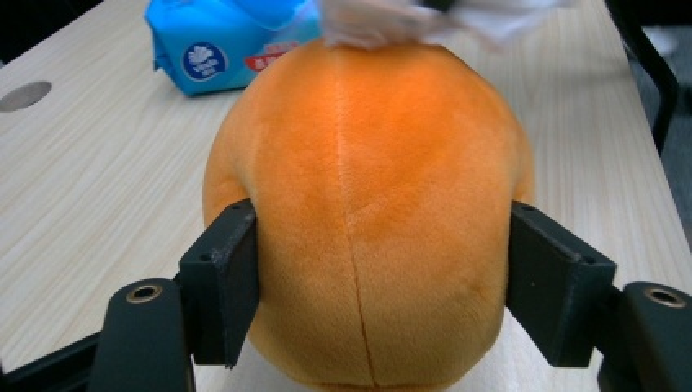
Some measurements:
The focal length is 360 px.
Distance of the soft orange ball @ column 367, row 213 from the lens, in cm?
7.4 cm
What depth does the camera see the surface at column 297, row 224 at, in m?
0.077 m
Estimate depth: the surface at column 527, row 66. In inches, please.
10.7 in
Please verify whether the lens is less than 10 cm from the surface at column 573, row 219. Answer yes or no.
no
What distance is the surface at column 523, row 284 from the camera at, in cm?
8.1 cm
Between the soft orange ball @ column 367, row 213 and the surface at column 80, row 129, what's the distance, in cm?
32.0 cm
